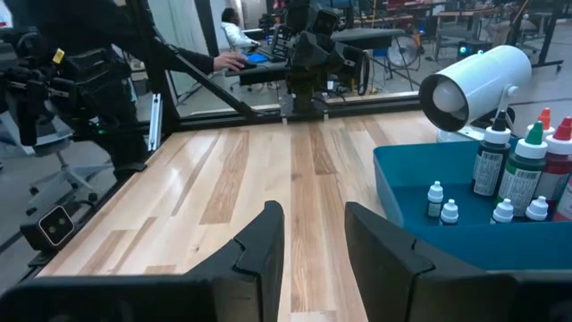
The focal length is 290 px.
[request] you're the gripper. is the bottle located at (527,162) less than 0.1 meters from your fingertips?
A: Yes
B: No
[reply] B: No
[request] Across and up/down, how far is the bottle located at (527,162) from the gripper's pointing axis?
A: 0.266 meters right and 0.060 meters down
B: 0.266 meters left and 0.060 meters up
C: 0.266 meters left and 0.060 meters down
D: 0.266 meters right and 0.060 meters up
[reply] A: 0.266 meters right and 0.060 meters down
